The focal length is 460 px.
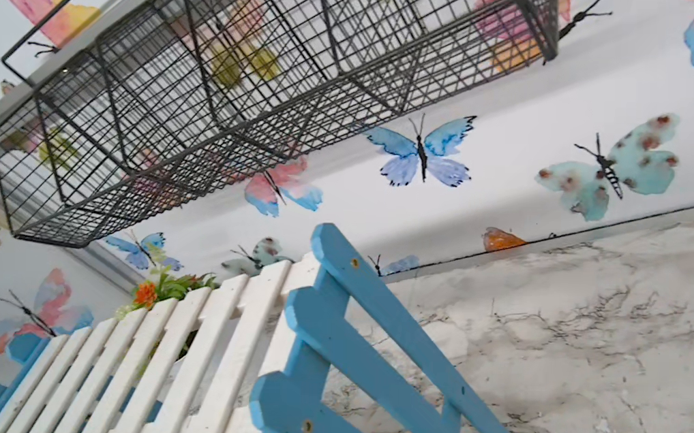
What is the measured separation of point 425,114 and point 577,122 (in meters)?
0.16

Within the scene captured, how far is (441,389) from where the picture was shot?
10.96 inches

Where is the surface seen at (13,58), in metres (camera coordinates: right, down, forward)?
(-0.362, -0.157, 0.638)

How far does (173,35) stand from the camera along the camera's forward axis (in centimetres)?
52.8

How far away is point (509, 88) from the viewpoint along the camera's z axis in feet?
1.48

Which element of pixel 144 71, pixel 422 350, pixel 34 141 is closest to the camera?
pixel 422 350

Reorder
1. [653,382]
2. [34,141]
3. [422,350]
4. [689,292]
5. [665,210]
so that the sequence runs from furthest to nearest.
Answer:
1. [34,141]
2. [665,210]
3. [689,292]
4. [653,382]
5. [422,350]

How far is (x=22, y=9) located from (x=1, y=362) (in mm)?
486

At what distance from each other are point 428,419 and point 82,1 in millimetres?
520

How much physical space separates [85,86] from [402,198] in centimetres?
36.4

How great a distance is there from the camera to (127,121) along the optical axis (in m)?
0.63

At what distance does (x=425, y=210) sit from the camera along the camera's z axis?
1.935 feet

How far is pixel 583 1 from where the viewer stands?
0.38m

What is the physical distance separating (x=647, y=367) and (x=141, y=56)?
1.908ft

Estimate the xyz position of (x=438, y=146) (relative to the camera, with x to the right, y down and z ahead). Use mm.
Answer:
(107, -72, 525)

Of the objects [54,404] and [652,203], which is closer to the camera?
[54,404]

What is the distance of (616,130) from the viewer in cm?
43.6

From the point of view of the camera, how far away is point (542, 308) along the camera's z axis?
1.517 feet

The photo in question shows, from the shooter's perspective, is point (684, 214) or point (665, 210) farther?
point (665, 210)

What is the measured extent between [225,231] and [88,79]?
0.805ft

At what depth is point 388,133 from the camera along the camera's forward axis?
21.12 inches

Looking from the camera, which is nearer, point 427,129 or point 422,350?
point 422,350

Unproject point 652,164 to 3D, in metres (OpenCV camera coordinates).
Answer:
(0.322, -0.054, 0.442)
